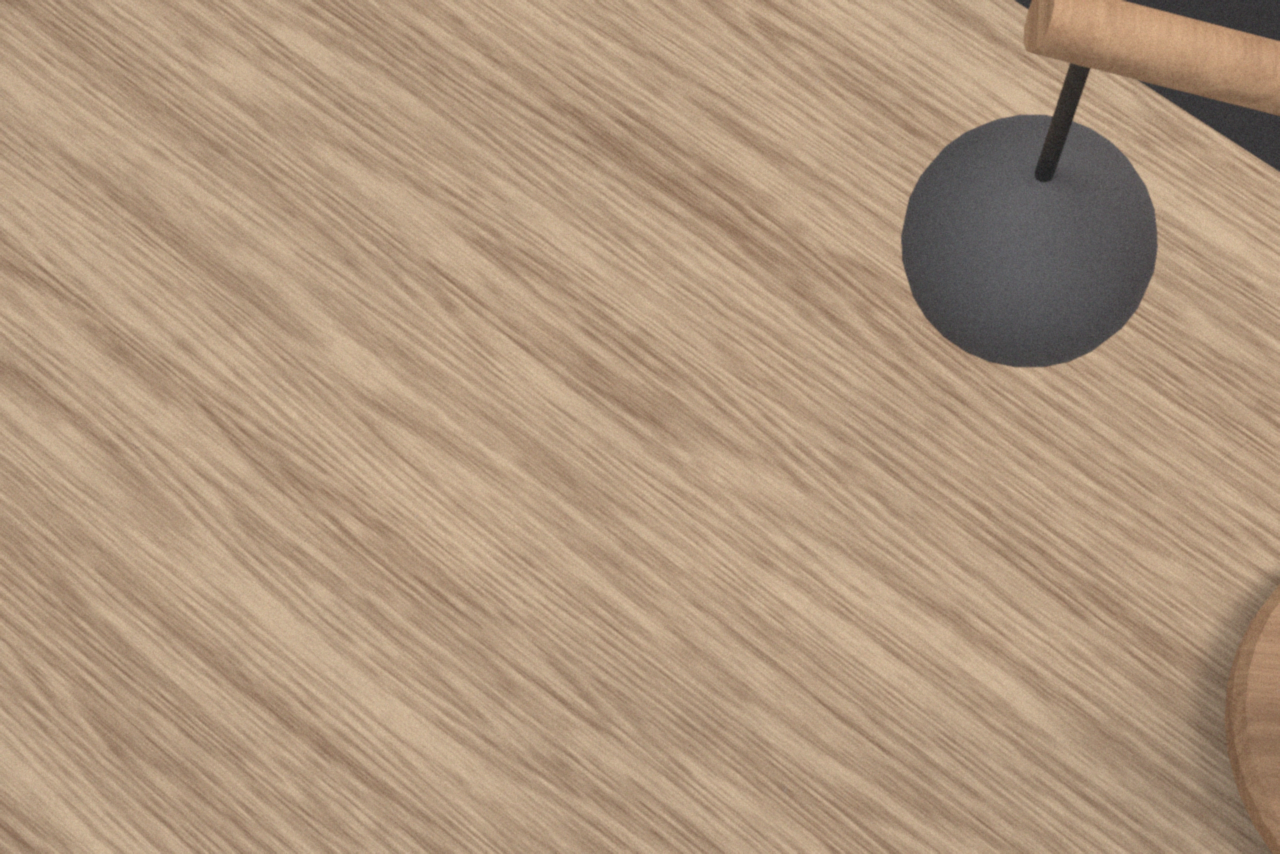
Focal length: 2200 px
### What's the depth of the ball near <1028, 243> in this frame? A rough figure will do.
35 cm.

### Who's closer to the camera, point <1245, 642> or point <970, 249>?
Point <970, 249>.

### Q: distance between point <970, 249> and the ball near <1028, 243>? A rough figure will do.
1 cm.

### Which is nearer to us in this shot, point <971, 267> or point <1272, 850>?
Point <971, 267>.

